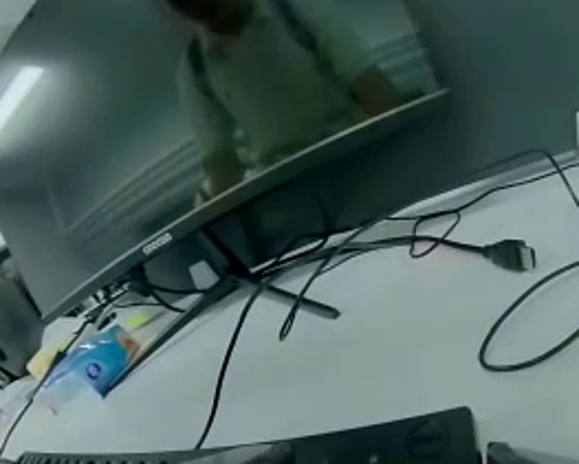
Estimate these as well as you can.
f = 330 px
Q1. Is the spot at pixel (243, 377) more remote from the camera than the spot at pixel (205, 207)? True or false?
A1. False.

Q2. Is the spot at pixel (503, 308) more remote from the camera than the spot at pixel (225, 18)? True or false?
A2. False.

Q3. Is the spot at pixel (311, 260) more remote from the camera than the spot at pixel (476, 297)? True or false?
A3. True.

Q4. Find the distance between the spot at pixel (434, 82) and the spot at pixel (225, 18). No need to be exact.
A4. 7 inches.

